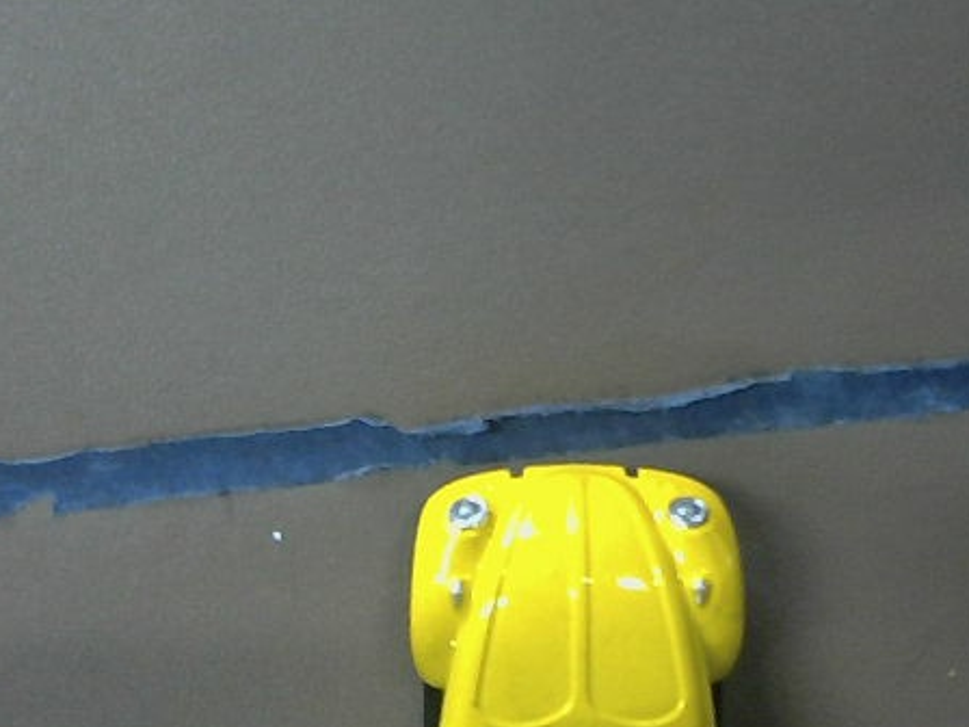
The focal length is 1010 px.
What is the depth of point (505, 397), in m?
0.159
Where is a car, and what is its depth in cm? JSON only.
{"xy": [578, 589], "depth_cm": 13.6}
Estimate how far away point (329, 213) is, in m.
0.156
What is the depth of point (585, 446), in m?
0.160
